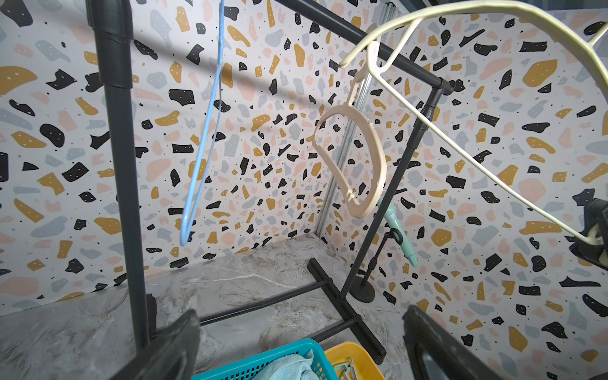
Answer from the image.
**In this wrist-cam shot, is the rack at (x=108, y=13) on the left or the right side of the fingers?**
Left.

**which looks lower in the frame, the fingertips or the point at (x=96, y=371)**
The point at (x=96, y=371).

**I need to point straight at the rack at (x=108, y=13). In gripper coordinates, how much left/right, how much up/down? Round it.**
17 cm to the left, 14 cm up.

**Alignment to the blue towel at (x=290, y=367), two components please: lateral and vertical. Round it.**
2 cm to the left, 41 cm down.

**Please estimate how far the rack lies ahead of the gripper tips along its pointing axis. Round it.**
18 cm.

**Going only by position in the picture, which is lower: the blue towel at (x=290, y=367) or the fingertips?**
The blue towel at (x=290, y=367).

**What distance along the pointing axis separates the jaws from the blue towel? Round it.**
18 cm.

